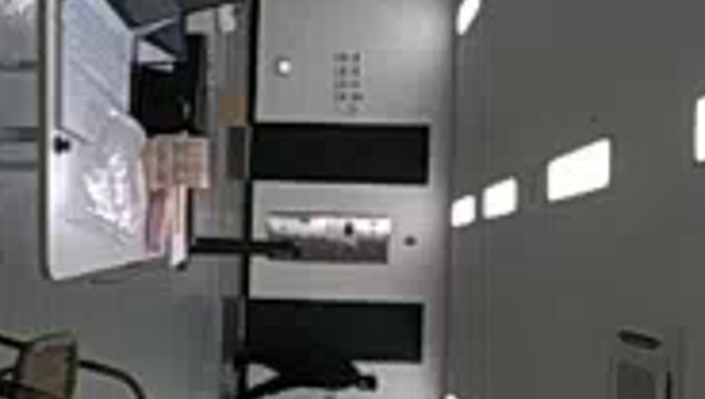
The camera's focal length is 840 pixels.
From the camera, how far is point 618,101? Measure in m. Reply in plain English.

It's about 4.95 meters away.

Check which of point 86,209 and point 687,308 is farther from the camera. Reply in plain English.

Point 687,308 is further away.

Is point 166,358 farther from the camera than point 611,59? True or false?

true

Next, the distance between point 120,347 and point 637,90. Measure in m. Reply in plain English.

It's about 3.18 meters.

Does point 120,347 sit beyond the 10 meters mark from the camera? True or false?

false

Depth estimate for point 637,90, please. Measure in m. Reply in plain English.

About 4.65 meters from the camera.

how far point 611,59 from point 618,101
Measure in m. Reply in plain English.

Just about 0.30 meters.

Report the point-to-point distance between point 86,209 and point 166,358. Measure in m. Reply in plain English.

4.96 meters

